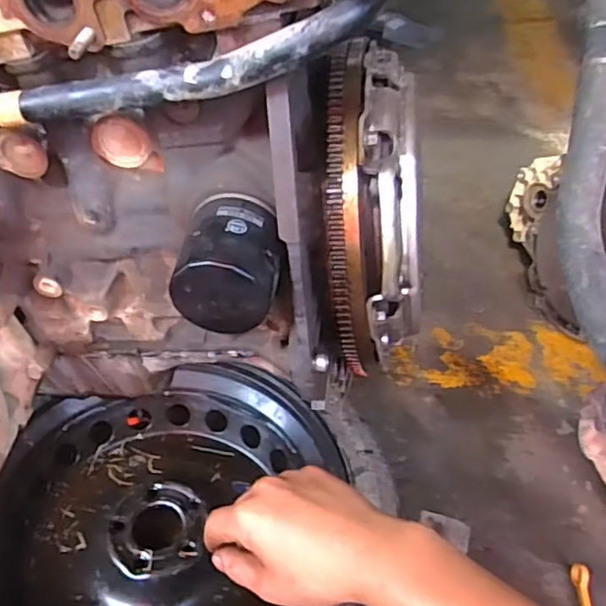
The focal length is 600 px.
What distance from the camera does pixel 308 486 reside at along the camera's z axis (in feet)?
1.301

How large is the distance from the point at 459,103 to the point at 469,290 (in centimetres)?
93.6

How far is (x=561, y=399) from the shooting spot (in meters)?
1.138

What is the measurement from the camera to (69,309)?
0.513 metres

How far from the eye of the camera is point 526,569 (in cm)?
85.3

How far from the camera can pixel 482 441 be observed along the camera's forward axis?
3.371ft

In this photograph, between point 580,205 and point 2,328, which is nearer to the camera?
point 580,205

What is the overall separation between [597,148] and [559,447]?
767 mm

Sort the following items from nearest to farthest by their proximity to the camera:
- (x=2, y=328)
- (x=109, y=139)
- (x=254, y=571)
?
(x=254, y=571), (x=109, y=139), (x=2, y=328)

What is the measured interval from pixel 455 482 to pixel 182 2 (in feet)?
2.722

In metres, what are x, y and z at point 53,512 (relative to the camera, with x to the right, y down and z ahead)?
(-0.384, 0.323, 0.883)

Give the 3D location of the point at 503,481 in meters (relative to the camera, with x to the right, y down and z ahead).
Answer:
(0.313, 0.285, 0.968)

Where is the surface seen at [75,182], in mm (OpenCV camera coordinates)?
(-172, -89, 447)

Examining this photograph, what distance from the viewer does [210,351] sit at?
51.5cm

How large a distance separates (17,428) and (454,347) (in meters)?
0.874

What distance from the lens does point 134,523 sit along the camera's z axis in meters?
0.823

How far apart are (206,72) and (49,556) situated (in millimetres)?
750

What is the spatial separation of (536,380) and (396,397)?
31.1 centimetres

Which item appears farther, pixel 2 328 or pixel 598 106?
pixel 2 328

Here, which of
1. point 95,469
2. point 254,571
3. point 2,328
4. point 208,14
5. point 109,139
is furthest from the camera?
point 95,469

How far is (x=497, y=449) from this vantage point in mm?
1022

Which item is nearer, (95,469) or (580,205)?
(580,205)

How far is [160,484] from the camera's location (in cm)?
86.9
